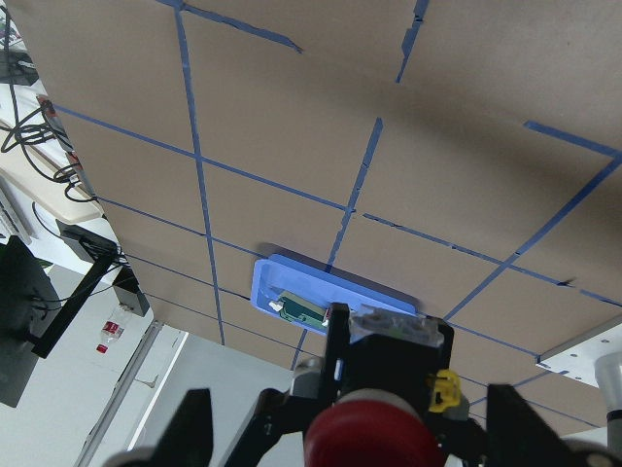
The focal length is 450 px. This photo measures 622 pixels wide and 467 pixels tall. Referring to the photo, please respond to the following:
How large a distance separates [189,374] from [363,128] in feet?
7.197

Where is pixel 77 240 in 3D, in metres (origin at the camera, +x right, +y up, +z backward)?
(-0.682, -0.029, -1.279)

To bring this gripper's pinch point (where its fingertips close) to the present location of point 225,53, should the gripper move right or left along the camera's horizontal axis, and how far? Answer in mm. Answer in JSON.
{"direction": "left", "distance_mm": 111}

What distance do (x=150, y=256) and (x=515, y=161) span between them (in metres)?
0.836

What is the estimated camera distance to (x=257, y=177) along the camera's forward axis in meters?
0.667

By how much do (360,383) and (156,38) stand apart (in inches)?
19.16

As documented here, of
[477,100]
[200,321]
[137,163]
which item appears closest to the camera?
[477,100]

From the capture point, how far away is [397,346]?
16.8 centimetres

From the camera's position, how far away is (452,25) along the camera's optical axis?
39.4 cm

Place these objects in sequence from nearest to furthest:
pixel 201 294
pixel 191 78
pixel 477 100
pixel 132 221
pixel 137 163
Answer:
pixel 477 100 < pixel 191 78 < pixel 137 163 < pixel 132 221 < pixel 201 294

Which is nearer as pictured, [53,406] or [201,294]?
[201,294]

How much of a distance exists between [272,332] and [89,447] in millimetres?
731

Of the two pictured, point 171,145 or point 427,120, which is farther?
point 171,145

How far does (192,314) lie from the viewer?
1.312 metres

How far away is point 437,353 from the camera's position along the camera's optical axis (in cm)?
17.1

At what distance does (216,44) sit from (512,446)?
0.480m

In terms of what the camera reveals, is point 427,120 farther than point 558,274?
No

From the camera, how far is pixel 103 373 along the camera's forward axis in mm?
2241

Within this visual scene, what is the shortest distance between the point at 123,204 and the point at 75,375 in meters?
1.739

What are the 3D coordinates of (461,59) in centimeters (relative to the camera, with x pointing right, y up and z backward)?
(13.4, 15.9, -41.7)

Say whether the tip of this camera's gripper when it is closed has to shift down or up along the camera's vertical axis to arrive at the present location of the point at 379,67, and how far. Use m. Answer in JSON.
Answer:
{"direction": "up", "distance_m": 0.223}

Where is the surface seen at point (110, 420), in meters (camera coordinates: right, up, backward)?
(-0.651, -0.600, -1.415)

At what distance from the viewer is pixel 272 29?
45.4cm

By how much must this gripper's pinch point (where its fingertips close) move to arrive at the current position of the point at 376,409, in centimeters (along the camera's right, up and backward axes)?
(0.6, 1.0, 3.3)

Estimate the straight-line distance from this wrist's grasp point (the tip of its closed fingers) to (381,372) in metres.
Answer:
0.016

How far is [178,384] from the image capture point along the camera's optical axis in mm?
2375

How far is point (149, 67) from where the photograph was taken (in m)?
0.551
